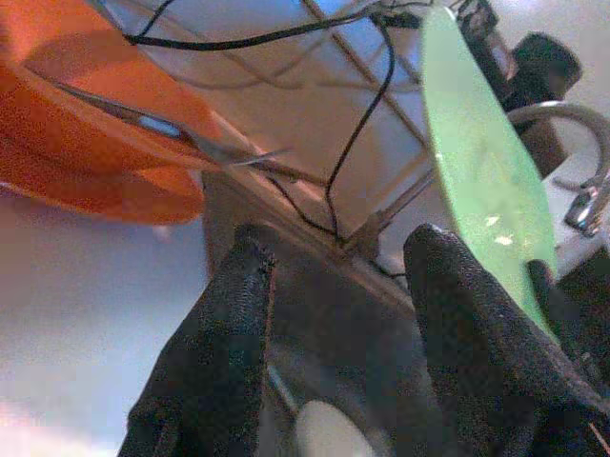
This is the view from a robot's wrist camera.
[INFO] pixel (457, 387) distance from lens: 69 millimetres
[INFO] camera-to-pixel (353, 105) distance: 483 millimetres
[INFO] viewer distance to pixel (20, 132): 189 millimetres
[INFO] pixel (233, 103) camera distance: 452 millimetres
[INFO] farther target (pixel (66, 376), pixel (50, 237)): pixel (50, 237)
